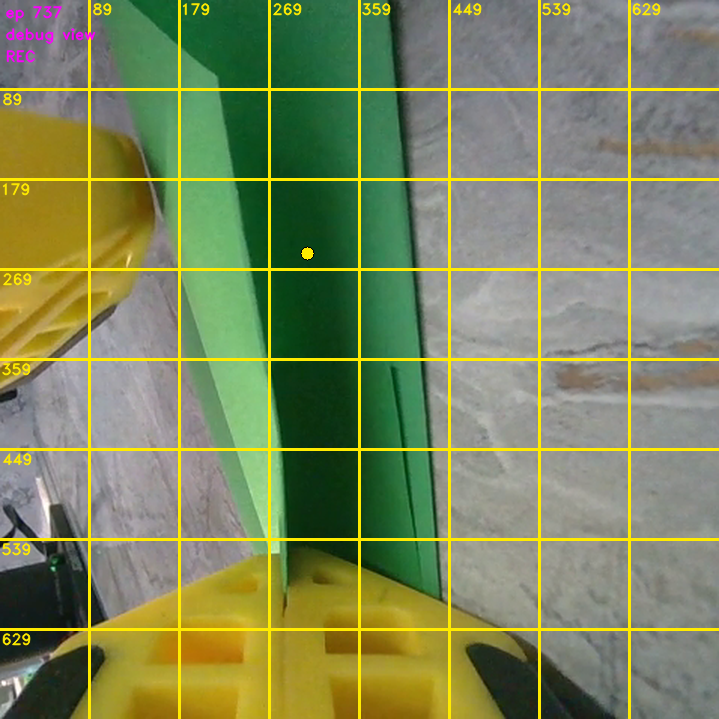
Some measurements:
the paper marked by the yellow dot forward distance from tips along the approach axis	1.5 cm
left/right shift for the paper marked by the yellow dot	right by 0.3 cm
